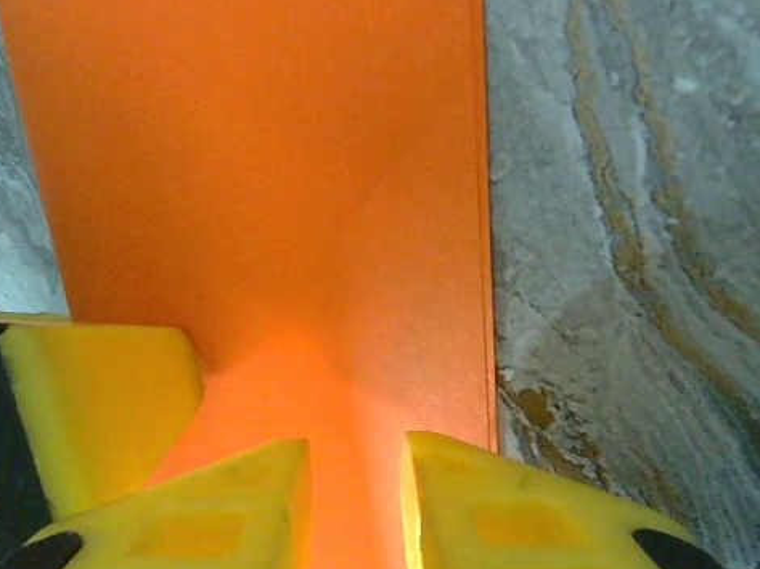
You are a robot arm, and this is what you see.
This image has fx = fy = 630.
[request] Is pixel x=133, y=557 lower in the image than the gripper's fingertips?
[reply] Yes.
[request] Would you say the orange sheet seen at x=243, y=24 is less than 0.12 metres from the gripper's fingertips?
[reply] Yes.
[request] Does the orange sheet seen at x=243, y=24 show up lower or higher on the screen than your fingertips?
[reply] Higher.
